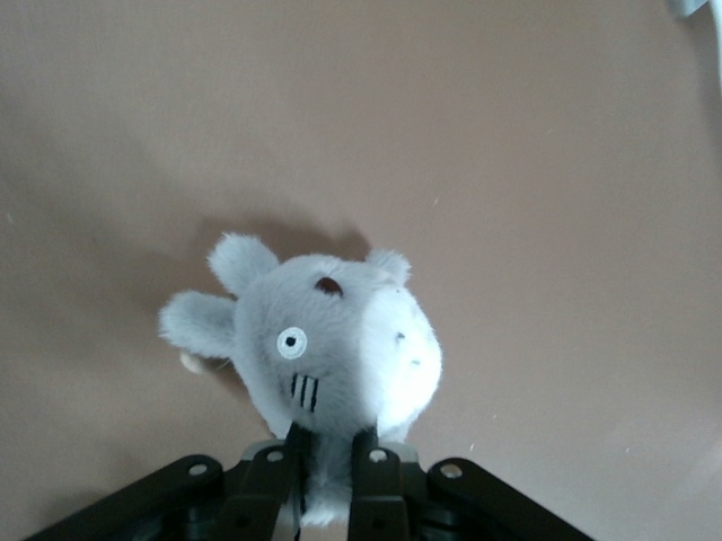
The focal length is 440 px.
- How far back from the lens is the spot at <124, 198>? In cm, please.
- 16.3 cm
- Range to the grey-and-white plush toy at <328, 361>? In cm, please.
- 12.6 cm
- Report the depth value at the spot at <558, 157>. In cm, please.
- 25.1 cm
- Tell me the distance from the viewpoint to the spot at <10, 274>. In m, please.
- 0.153 m
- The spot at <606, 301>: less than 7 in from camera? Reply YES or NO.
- NO
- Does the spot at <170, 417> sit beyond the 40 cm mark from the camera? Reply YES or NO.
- NO
